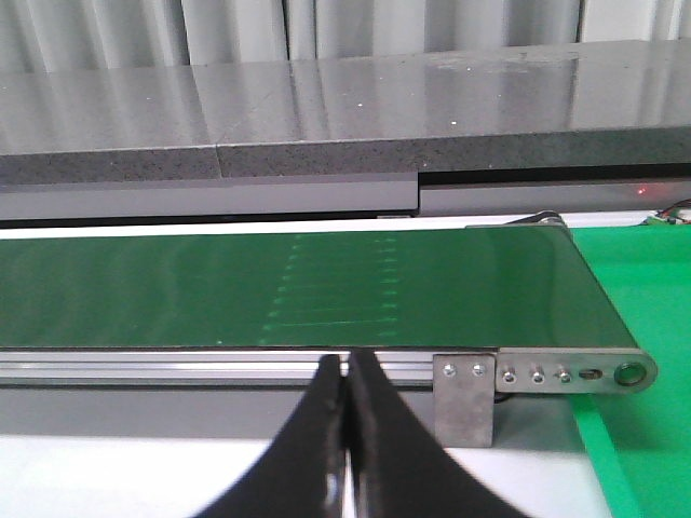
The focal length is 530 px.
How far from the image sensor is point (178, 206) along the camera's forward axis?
0.63 m

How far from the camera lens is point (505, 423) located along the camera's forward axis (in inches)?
13.22

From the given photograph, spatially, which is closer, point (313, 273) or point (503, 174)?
point (313, 273)

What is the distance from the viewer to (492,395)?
0.989ft

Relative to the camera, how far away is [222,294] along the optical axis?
36.0 cm

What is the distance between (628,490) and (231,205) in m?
0.49

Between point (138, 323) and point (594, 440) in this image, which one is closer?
point (594, 440)

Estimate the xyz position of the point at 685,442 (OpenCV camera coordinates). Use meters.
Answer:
(0.198, 0.113, 0.309)

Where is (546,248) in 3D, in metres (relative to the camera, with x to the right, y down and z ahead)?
(0.148, 0.002, 0.386)

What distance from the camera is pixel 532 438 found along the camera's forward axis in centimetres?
32.4

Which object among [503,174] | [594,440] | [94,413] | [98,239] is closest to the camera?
[594,440]

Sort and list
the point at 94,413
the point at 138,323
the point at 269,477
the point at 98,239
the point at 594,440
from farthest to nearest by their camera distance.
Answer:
the point at 98,239 > the point at 94,413 > the point at 138,323 > the point at 594,440 > the point at 269,477

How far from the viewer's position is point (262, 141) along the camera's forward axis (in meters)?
0.58

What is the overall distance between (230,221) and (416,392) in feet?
1.23

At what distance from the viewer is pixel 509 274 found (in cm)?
35.7

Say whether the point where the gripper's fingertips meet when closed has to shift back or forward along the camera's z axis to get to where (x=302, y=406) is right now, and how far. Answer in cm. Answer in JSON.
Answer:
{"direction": "back", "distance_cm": 2.7}

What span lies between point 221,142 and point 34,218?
0.27m

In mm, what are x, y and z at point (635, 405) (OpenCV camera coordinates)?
(184, 100, 337)

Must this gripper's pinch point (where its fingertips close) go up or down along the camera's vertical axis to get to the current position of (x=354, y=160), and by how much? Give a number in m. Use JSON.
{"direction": "up", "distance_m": 0.126}

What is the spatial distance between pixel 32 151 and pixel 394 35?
2.599 ft

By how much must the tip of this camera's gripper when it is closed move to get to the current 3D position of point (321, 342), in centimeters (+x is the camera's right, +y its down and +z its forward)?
(-1.5, 2.3, 18.9)

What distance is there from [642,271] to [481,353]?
0.864ft

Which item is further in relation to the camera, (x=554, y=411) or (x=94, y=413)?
(x=94, y=413)

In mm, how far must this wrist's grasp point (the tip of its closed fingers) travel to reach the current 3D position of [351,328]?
200

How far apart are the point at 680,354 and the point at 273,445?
0.39m

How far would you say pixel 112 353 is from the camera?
31.5 centimetres

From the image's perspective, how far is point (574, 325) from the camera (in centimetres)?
30.4
